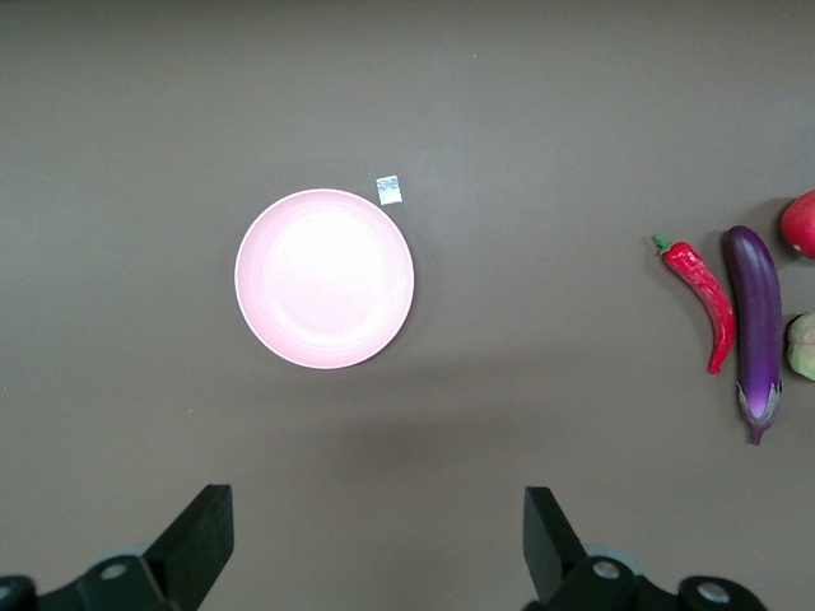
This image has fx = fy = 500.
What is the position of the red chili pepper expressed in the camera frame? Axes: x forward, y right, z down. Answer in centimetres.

(53.6, 29.4, -5.8)

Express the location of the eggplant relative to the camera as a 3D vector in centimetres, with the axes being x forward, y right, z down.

(52.8, 36.8, -4.7)

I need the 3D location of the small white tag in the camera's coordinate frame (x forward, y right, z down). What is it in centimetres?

(55.7, -2.5, -13.6)

